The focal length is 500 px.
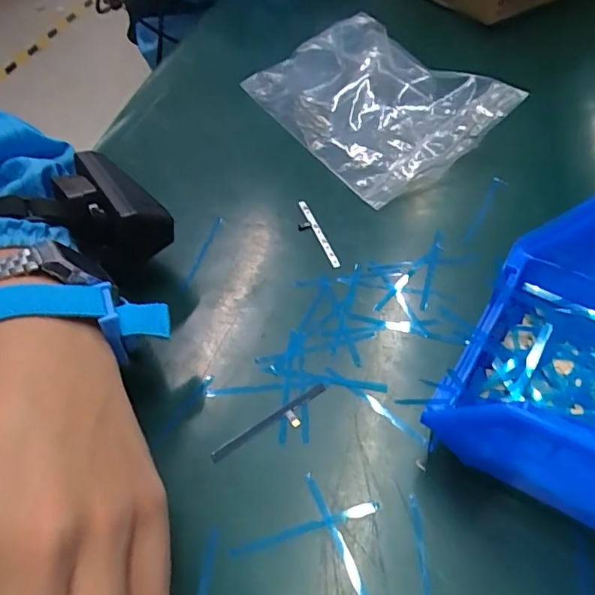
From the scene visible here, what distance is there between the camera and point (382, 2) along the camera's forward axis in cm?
58.0

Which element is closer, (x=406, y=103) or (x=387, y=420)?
(x=387, y=420)

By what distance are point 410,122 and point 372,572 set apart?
0.882 ft

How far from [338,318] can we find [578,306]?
0.369 feet

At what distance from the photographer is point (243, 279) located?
0.29 metres

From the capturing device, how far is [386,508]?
0.20 meters

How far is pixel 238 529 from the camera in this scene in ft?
0.66

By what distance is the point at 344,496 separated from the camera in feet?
0.68

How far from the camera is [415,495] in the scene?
205 mm

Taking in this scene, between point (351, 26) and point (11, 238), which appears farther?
point (351, 26)

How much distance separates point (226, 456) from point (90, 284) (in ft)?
0.31

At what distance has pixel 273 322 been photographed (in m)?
0.27

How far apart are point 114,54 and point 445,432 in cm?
148.2

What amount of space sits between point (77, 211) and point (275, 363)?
0.13 m

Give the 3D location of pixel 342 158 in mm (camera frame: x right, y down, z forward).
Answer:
(31, -95, 340)

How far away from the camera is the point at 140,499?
0.561 ft

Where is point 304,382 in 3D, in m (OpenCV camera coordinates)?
(0.003, 0.041, 0.242)

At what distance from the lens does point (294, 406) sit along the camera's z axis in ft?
0.76

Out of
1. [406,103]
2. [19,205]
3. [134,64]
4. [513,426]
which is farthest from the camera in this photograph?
[134,64]

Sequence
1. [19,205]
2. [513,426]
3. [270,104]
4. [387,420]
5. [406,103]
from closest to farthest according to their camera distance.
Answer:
[513,426], [387,420], [19,205], [406,103], [270,104]

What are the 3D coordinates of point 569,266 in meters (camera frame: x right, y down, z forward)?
(0.120, -0.014, 0.220)

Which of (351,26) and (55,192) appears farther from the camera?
(351,26)

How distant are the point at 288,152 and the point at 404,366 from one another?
197mm
